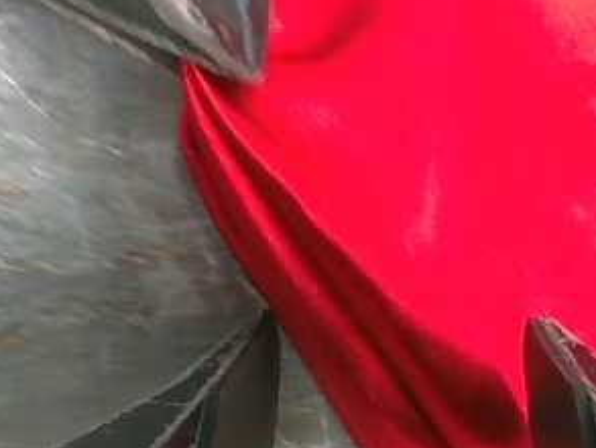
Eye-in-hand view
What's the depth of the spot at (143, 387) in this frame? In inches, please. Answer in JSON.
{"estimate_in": 5.8}

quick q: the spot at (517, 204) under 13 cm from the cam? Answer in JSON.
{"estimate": false}

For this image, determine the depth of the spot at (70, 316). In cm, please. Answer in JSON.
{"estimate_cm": 14.3}

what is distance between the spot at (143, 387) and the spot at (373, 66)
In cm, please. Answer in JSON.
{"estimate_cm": 7.9}

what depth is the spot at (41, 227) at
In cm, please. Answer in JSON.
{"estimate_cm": 14.3}

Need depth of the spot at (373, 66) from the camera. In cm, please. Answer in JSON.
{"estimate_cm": 16.8}

